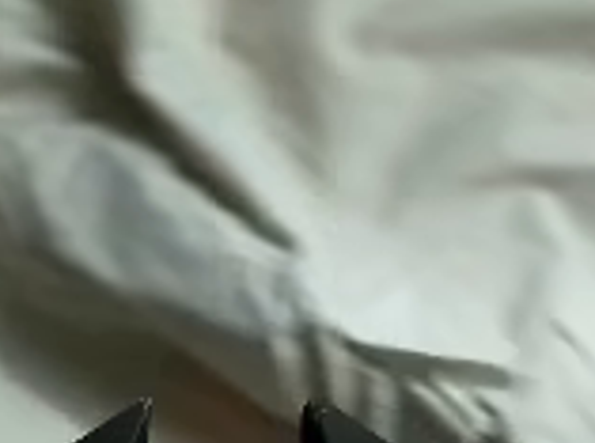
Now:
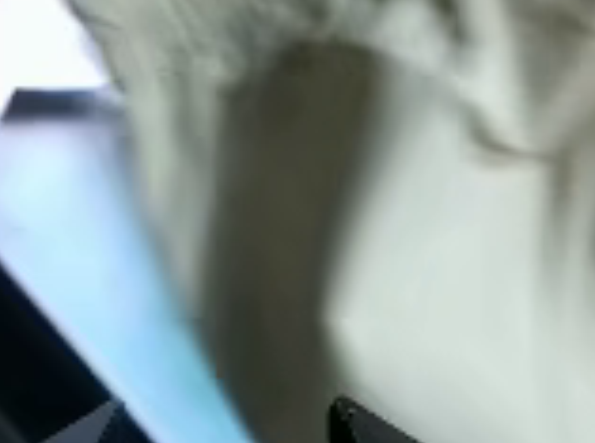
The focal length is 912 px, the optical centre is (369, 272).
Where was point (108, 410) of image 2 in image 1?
on the gripper
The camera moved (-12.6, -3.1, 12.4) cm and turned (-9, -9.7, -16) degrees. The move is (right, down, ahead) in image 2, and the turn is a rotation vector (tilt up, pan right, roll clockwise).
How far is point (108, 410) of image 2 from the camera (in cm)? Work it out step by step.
Match in image 1: it moves with the camera, so can't triangulate
Estimated depth ≈ 15.3 cm
